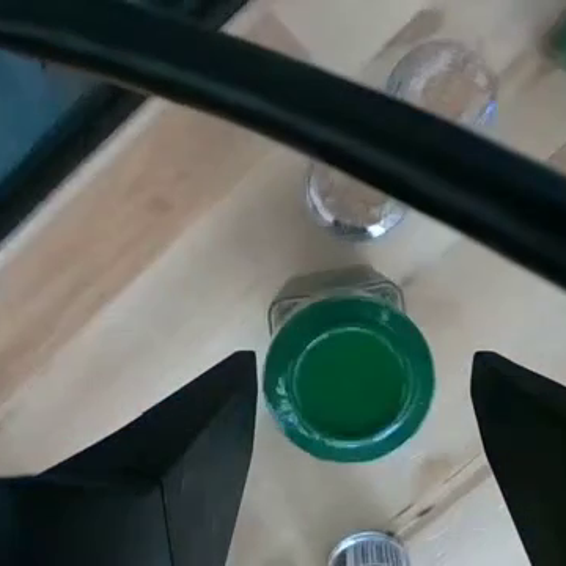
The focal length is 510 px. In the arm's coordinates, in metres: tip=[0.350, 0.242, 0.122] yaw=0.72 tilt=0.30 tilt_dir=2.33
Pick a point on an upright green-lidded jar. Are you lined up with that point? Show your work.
Upright green-lidded jar: at (349, 378)
Spot straight below the gripper: (362, 358)
Error right in the image ≈ -0.003 m
Error up in the image ≈ -0.005 m
Image right, in the arm's axes = (cos(yaw), sin(yaw)) = (cos(0.72), sin(0.72)) = (0.752, 0.659)
Image up, in the arm's axes = (-sin(yaw), cos(yaw)) = (-0.659, 0.752)
Move = error right × image right + error up × image up = -0.003 × (0.752, 0.659) + (-0.005) × (-0.659, 0.752) = (0.001, -0.006) m
Goal = tip + move = (0.350, 0.242) + (0.001, -0.006) = (0.351, 0.236) m
Distance to move = √(0.001² + (-0.006)²) = 0.006 m
Lined up (within 0.02 m)? 0.006 < 0.02, so yes
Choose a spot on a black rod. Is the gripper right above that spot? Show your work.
Black rod: at (436, 158)
Spot straight below the gripper: (362, 358)
Error right in the image ≈ 0.001 m
Error up in the image ≈ 0.034 m
Image right, in the arm's axes = (cos(yaw), sin(yaw)) = (cos(0.72), sin(0.72)) = (0.752, 0.659)
Image up, in the arm's axes = (-sin(yaw), cos(yaw)) = (-0.659, 0.752)
Move = error right × image right + error up × image up = 0.001 × (0.752, 0.659) + 0.034 × (-0.659, 0.752) = (-0.022, 0.026) m
Goal = tip + move = (0.350, 0.242) + (-0.022, 0.026) = (0.328, 0.268) m
Distance to move = √((-0.022)² + 0.026²) = 0.034 m
Lined up (within 0.02 m)? 0.034 ≥ 0.02, so no
